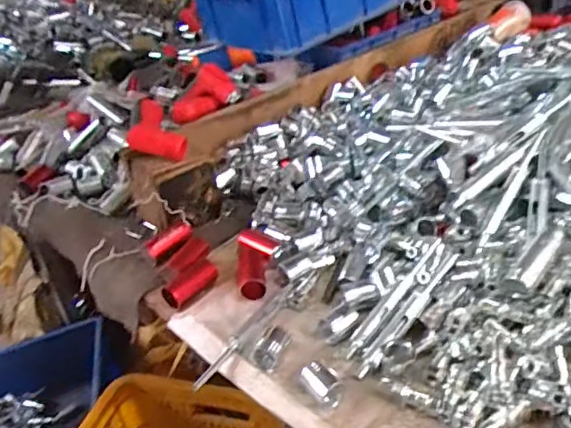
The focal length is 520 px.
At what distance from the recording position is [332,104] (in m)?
0.872

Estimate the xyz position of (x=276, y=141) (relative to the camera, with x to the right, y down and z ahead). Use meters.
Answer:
(-0.013, -0.113, 0.803)

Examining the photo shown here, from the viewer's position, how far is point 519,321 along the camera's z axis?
451 millimetres

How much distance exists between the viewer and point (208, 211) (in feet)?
2.339

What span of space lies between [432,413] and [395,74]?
629 mm

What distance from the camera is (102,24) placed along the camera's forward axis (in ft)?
5.050

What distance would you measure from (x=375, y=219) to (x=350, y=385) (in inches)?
9.17

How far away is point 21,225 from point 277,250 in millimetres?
440

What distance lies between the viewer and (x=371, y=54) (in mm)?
952

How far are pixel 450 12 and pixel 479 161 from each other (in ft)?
2.514

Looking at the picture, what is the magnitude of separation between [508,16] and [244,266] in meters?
0.832

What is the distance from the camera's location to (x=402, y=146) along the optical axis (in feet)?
2.266

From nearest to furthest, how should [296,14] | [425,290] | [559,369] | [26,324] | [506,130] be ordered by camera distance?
[559,369] < [425,290] < [506,130] < [296,14] < [26,324]

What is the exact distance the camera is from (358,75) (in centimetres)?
92.4

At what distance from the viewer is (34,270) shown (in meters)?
1.128

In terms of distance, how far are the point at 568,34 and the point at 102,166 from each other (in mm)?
754

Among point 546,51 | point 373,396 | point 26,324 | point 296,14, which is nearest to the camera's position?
point 373,396

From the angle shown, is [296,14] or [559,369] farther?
[296,14]

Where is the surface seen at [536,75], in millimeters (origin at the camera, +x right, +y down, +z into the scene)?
(346, -192, 703)

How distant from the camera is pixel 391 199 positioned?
2.126 ft

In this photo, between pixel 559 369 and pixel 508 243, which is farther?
pixel 508 243

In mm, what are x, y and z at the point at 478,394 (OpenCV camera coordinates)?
(160, 150, 424)
